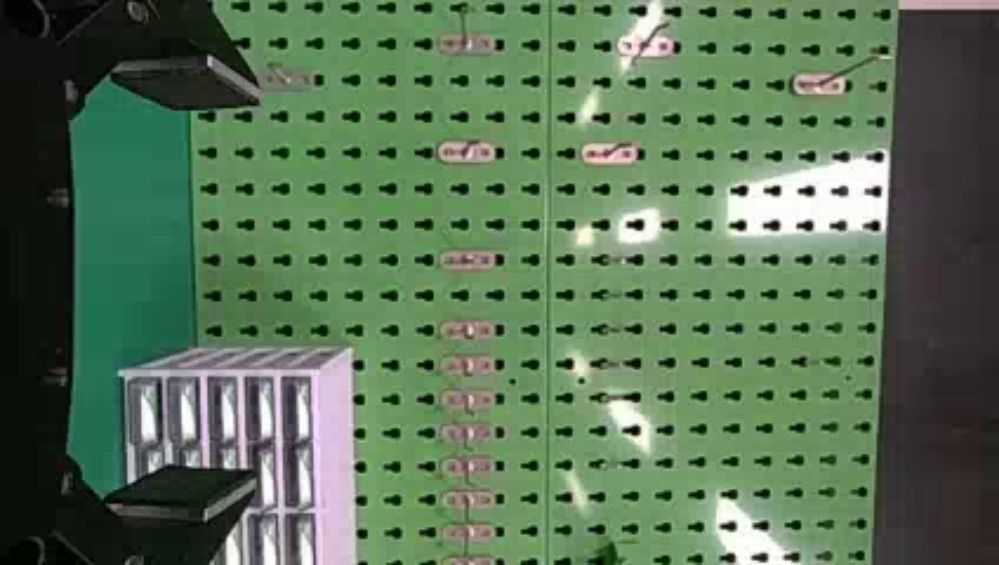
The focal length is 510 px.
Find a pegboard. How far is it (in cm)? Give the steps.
Location: (708, 293)
Opposite edges: (196, 282), (884, 282)
Apparent size = 884 - 196 = 688 px
Actual size: about 99.2 cm
Distance from the camera = focal length * actual size / apparent size = 510 * 99.2 / 688 = 73.5 cm
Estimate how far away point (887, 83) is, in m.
0.722
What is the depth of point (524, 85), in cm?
70.7
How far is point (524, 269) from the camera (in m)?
0.723
